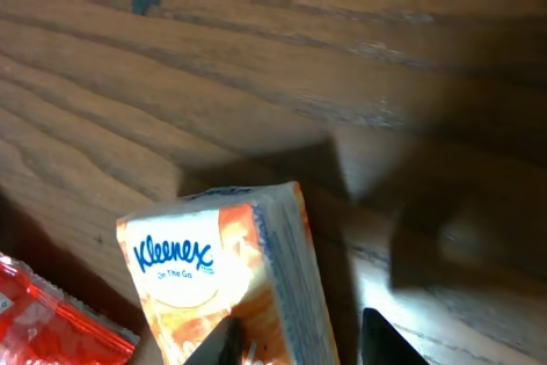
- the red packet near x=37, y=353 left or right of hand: left
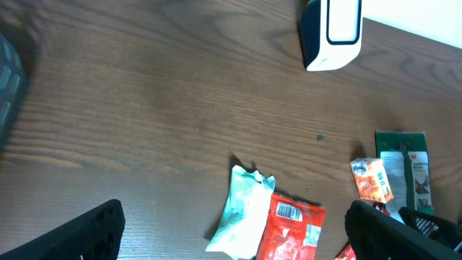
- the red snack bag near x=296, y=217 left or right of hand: right
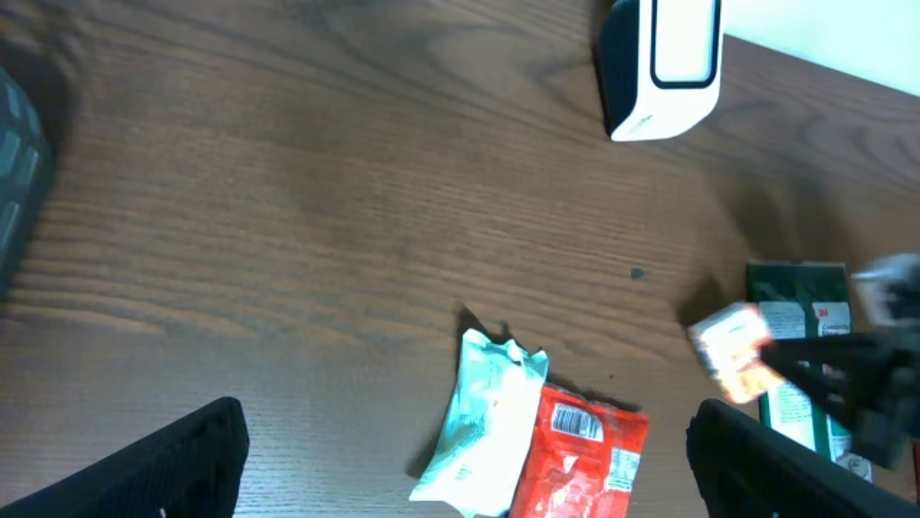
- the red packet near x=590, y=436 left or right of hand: right
